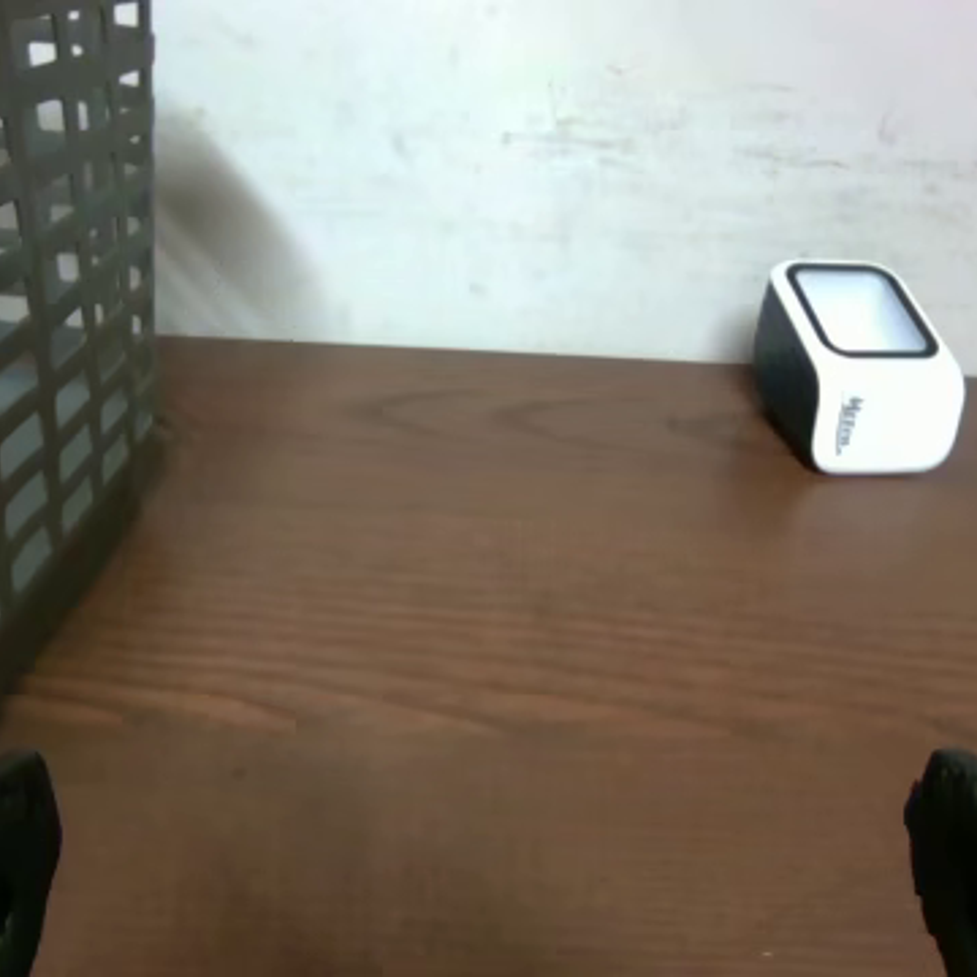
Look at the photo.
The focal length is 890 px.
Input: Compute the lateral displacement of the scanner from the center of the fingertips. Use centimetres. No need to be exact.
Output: right 21 centimetres
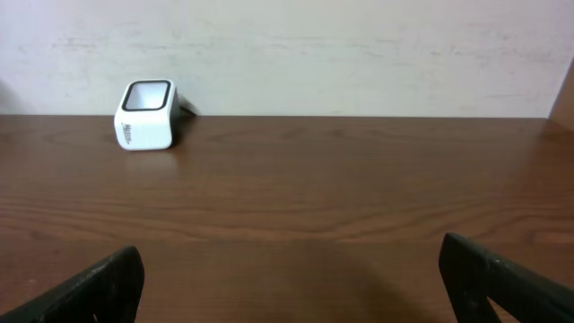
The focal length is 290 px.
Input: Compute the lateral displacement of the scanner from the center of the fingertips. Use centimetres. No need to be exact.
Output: left 22 centimetres
